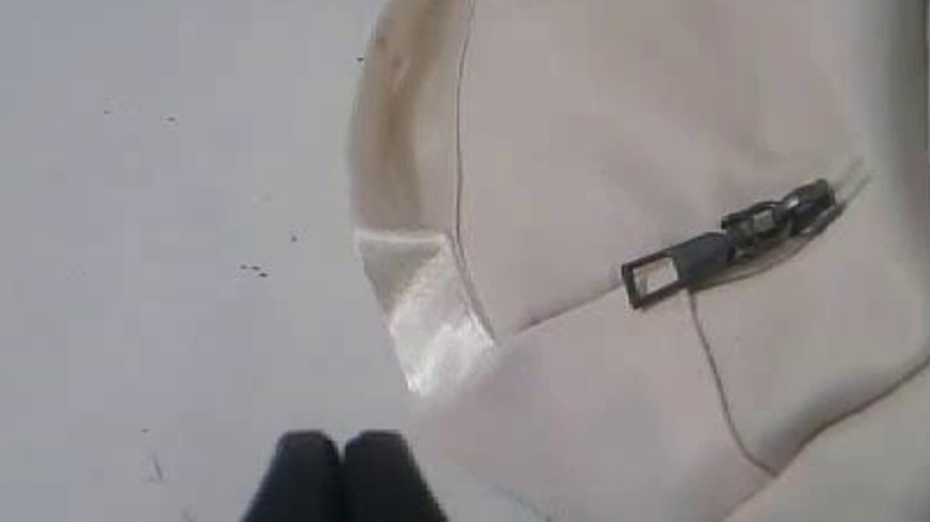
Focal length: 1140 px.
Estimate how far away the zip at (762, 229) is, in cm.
19.9
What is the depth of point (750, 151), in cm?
22.0
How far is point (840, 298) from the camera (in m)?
0.182
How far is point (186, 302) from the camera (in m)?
0.306
